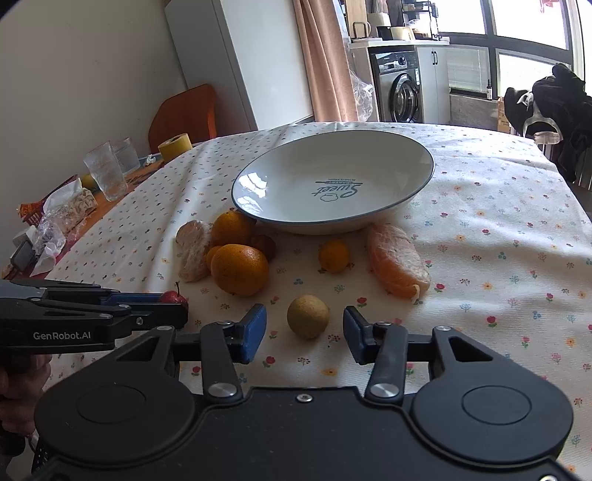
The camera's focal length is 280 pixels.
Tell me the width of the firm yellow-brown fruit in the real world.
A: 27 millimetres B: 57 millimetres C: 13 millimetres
A: 27 millimetres
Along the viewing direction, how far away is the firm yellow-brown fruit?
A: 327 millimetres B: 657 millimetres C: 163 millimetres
C: 163 millimetres
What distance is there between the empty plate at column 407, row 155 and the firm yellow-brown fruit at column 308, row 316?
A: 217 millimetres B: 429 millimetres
A: 217 millimetres
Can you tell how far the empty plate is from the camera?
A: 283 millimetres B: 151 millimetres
A: 283 millimetres
